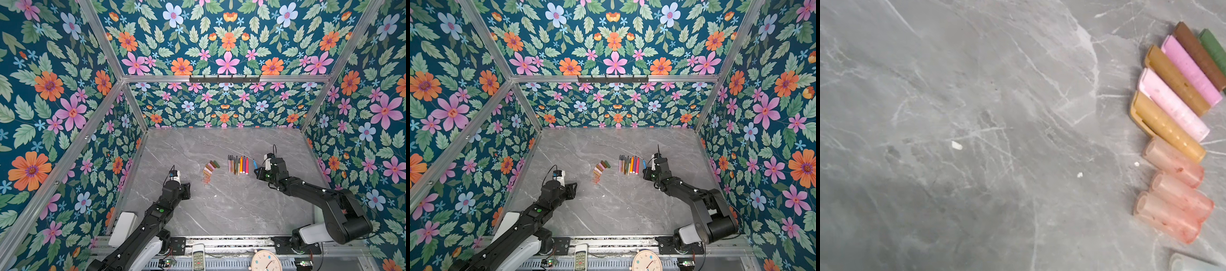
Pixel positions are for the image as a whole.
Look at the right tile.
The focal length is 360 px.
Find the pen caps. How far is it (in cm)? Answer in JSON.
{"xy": [1175, 103], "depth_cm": 23.8}
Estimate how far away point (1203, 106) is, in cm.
24.6
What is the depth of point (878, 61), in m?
0.19
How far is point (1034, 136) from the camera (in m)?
0.21
